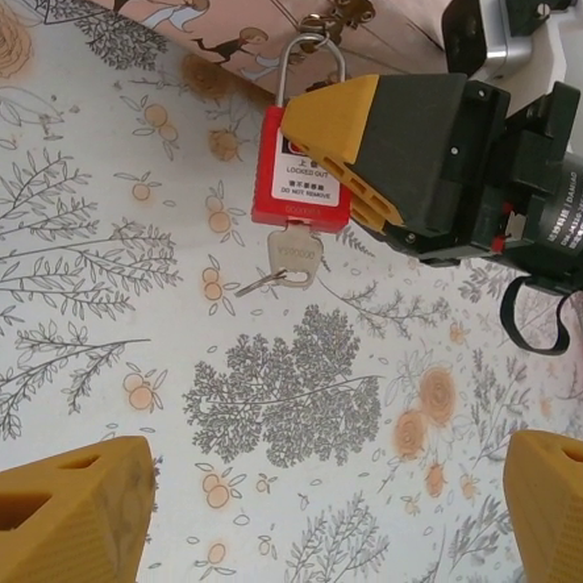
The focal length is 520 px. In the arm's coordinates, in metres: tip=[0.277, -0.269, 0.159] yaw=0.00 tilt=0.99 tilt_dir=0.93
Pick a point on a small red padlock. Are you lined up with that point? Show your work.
Small red padlock: at (299, 175)
Where the gripper would land if it went straight down: (71, 442)
Offset right in the image ≈ 0.051 m
Offset up in the image ≈ 0.102 m
Image right, in the arm's axes = (cos(yaw), sin(yaw)) = (cos(0.00), sin(0.00)) = (1.000, 0.000)
Image up, in the arm's axes = (-sin(yaw), cos(yaw)) = (0.000, 1.000)
Move = offset right · image right + offset up · image up = 0.051 · (1.000, 0.000) + 0.102 · (0.000, 1.000) = (0.051, 0.102) m
New position = tip + move = (0.277, -0.269) + (0.051, 0.102) = (0.328, -0.167) m
Distance to move = √(0.051² + 0.102²) = 0.114 m
Lined up (within 0.02 m)? 0.114 ≥ 0.02, so no
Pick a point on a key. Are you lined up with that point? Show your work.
Key: at (291, 261)
Where the gripper would land if it went straight down: (71, 442)
Offset right in the image ≈ 0.054 m
Offset up in the image ≈ 0.069 m
Image right, in the arm's axes = (cos(yaw), sin(yaw)) = (cos(0.00), sin(0.00)) = (1.000, 0.000)
Image up, in the arm's axes = (-sin(yaw), cos(yaw)) = (0.000, 1.000)
Move = offset right · image right + offset up · image up = 0.054 · (1.000, 0.000) + 0.069 · (0.000, 1.000) = (0.054, 0.069) m
New position = tip + move = (0.277, -0.269) + (0.054, 0.069) = (0.331, -0.200) m
Distance to move = √(0.054² + 0.069²) = 0.088 m
Lined up (within 0.02 m)? 0.088 ≥ 0.02, so no
